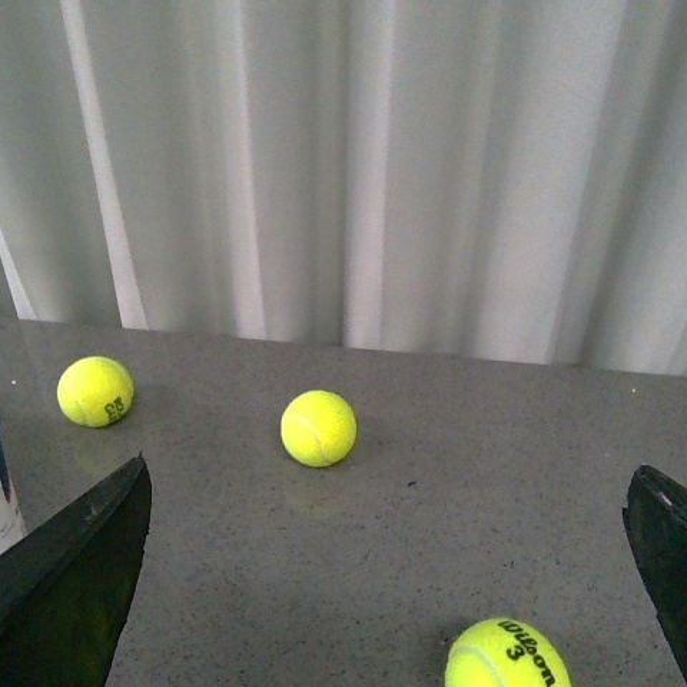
In this image, the depth of the ball at (318,421) is roughly 50.0 centimetres.
Horizontally, the ball at (318,421) is offset from the gripper to the left.
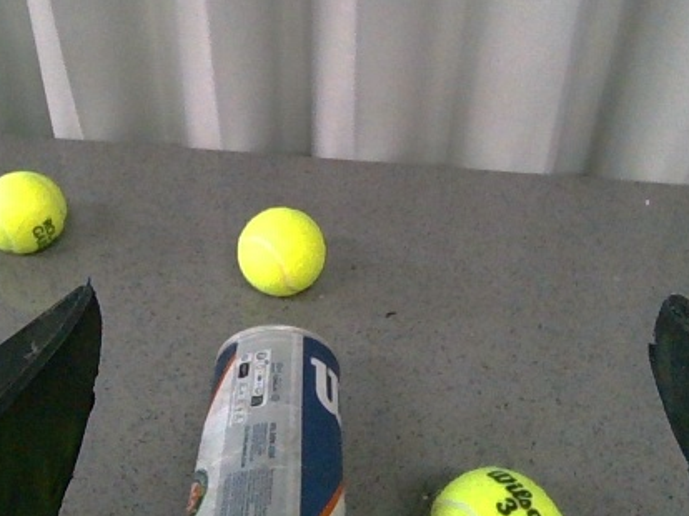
In this image, the depth of the ball at (280,243) is roughly 50.3 centimetres.
Horizontally, the can at (268,485) is offset from the gripper to the left.
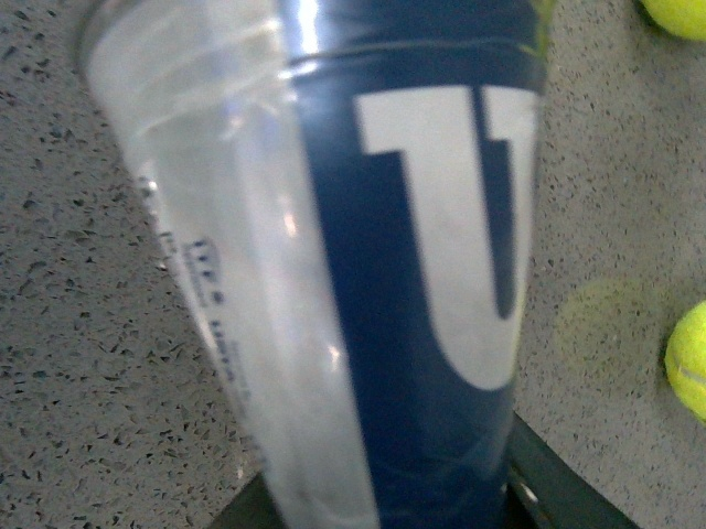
In this image, the depth of the ball at (685,358) is roughly 19.6 centimetres.
Horizontally, the can at (329,153) is offset from the gripper to the left.
